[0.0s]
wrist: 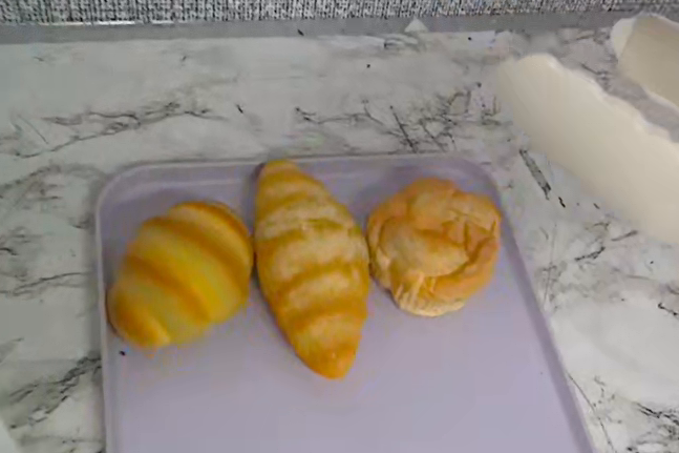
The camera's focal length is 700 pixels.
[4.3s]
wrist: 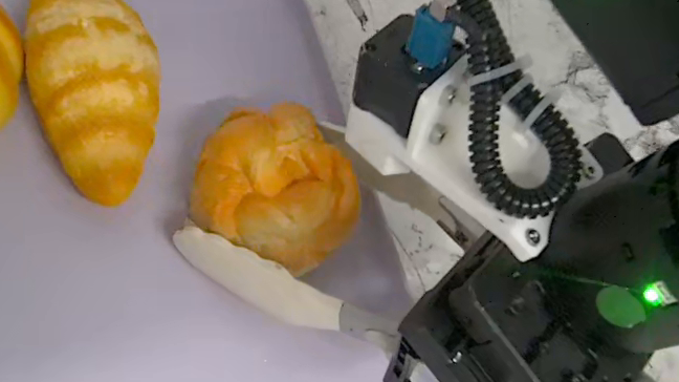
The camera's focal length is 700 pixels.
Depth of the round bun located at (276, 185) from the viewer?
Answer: ~34.5 cm.
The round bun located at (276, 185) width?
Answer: ~8.5 cm.
